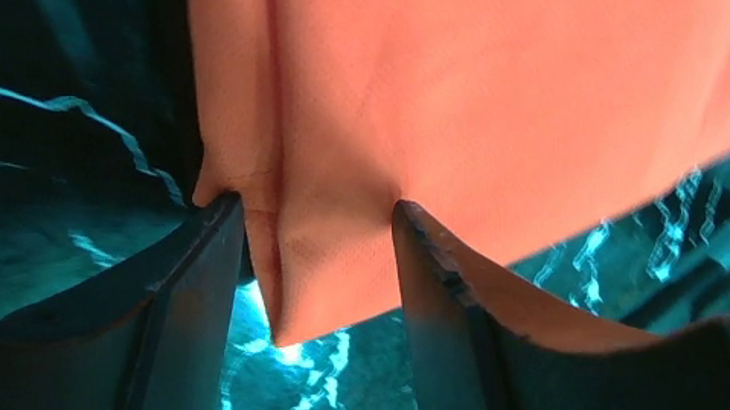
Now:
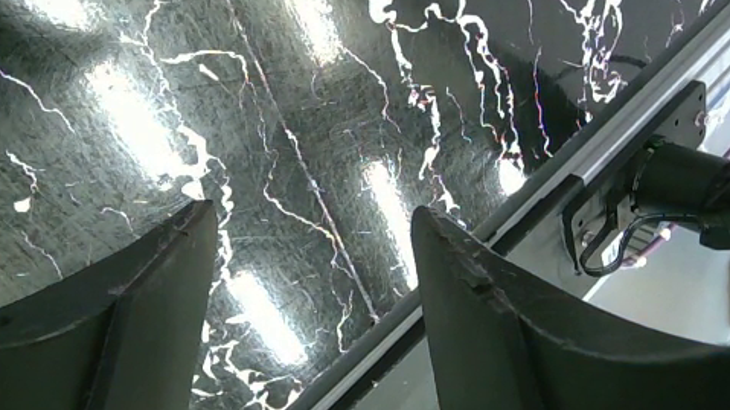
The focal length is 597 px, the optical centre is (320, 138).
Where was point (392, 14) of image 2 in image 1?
hidden
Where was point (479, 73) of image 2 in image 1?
hidden
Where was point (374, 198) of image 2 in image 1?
hidden
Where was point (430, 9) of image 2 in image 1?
hidden
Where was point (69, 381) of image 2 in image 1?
on the gripper
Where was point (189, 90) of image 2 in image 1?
hidden
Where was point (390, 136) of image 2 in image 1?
hidden
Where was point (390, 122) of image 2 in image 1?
hidden
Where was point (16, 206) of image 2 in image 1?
hidden
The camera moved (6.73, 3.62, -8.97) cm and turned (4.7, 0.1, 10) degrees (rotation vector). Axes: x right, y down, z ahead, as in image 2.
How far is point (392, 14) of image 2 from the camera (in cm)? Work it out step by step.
In image 1: hidden, so can't triangulate
Depth by eye ~ 30.8 cm
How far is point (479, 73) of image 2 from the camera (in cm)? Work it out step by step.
In image 1: hidden, so can't triangulate
Depth by eye ~ 36.0 cm
